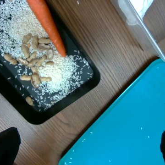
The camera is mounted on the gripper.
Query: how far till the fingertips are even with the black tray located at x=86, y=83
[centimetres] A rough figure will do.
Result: 24
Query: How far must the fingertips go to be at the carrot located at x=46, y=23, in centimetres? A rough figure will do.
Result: 25
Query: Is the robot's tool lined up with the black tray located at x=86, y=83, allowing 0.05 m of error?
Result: No.
